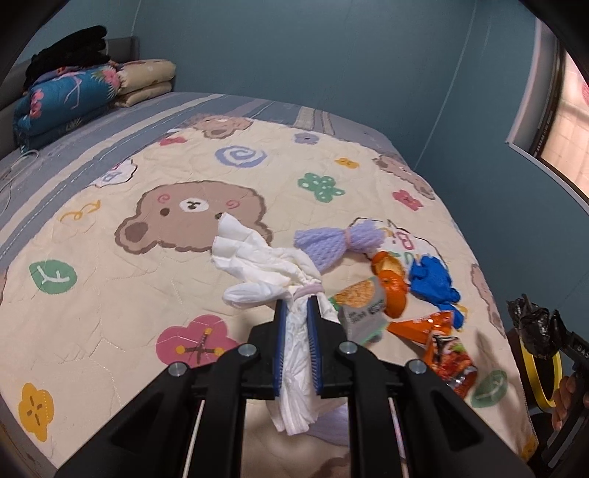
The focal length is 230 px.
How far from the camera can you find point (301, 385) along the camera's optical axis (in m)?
0.093

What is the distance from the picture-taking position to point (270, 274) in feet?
0.464

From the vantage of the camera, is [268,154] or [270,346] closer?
[270,346]

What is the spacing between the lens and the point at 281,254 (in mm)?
151

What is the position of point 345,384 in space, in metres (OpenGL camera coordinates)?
(0.016, -0.043, -0.061)

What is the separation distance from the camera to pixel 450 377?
0.453ft

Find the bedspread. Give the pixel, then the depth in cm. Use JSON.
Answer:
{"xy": [110, 257], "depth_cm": 21.5}

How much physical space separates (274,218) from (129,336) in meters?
0.257

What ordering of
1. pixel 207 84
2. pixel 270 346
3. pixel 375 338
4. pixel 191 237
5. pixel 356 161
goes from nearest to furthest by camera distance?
1. pixel 270 346
2. pixel 375 338
3. pixel 191 237
4. pixel 356 161
5. pixel 207 84

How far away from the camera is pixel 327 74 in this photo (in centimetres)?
120.4

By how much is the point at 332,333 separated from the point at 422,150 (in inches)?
72.88

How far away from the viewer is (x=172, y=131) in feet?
1.788

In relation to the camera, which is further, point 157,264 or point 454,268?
point 454,268

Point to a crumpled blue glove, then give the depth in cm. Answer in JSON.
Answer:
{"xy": [434, 283], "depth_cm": 28.8}

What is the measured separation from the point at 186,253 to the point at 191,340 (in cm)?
11.7

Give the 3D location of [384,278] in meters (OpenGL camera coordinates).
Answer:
(0.115, -0.036, -0.273)

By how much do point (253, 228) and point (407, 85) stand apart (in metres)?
1.623

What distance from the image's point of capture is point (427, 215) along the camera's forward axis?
460mm

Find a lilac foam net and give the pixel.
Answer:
[331,243]

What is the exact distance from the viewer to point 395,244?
0.362 metres
